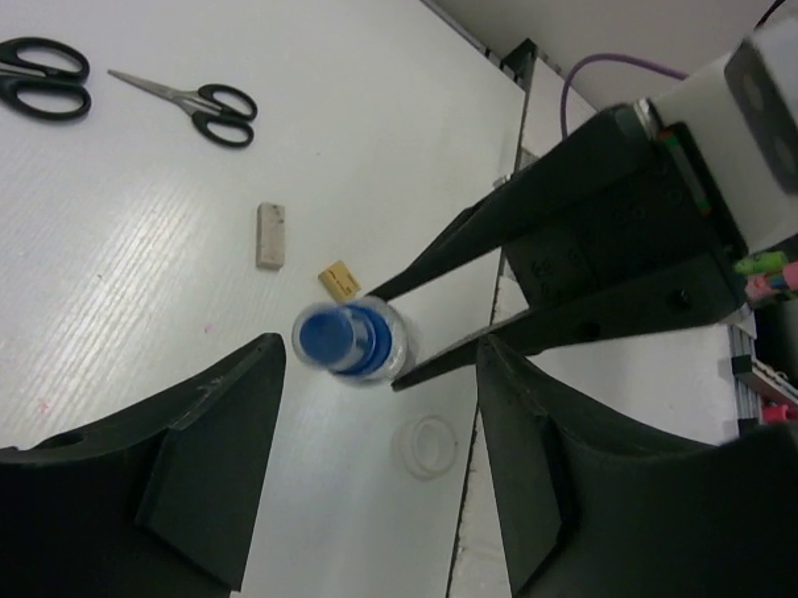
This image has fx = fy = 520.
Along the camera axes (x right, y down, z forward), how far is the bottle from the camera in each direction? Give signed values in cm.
(-1.1, 1.5, 14.7)
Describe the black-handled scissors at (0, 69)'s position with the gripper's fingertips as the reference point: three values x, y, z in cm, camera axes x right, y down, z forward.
(-26.3, -16.4, 19.6)
